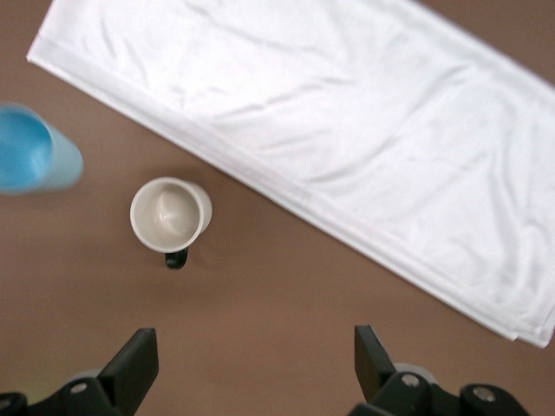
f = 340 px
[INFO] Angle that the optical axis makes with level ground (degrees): 87
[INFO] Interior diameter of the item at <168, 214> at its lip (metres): 0.09
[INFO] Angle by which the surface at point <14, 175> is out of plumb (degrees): 22
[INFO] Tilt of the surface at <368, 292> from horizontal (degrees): 0
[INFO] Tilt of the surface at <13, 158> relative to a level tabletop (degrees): 63
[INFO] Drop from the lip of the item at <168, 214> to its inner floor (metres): 0.08
